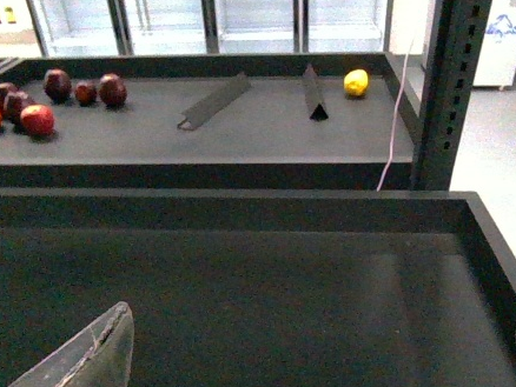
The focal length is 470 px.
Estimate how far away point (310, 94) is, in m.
1.29
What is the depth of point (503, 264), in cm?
64.9
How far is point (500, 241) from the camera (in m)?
0.69
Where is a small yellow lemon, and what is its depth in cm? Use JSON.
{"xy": [355, 80], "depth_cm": 132.0}
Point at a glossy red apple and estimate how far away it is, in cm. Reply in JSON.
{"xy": [39, 121], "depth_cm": 114.9}
